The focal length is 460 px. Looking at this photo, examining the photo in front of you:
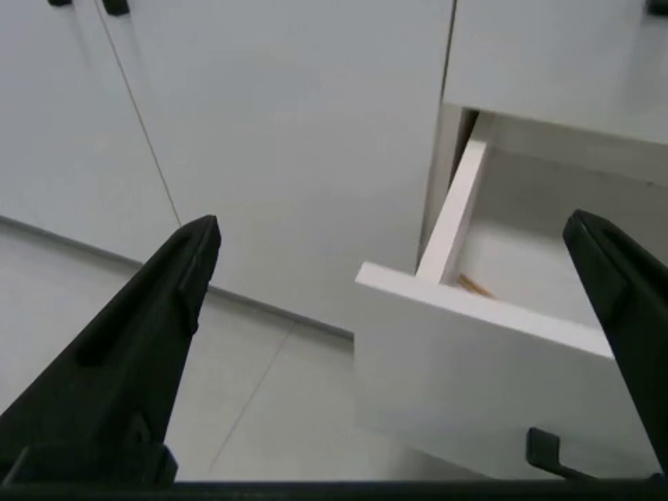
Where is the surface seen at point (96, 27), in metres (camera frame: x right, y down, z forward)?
(-0.265, -0.250, 0.524)

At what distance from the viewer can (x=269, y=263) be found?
67.8 centimetres

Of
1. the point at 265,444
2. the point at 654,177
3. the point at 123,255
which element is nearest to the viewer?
the point at 654,177

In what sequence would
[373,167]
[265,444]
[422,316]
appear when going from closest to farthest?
[422,316], [373,167], [265,444]

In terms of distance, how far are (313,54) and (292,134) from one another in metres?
0.10

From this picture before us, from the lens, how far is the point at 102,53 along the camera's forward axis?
546mm

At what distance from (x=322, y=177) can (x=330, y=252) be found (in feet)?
0.39

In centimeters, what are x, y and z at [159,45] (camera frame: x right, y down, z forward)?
(-18.9, -22.4, 50.6)

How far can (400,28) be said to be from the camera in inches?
15.48

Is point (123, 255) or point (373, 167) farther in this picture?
point (123, 255)

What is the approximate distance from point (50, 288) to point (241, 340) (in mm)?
409

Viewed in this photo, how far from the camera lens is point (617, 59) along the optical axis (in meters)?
0.34

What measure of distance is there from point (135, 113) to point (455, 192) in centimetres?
42.5

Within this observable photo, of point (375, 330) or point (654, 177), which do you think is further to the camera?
point (654, 177)

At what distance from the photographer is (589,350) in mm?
256

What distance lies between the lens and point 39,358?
0.82 m

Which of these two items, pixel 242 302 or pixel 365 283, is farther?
pixel 242 302

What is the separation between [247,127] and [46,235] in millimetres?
692

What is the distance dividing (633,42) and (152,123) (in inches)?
20.71

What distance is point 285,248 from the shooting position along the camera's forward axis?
0.64 metres

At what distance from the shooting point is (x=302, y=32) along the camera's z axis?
0.43 m

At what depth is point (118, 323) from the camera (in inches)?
3.51

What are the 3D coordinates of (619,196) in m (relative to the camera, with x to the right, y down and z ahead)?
(0.375, -0.070, 0.566)
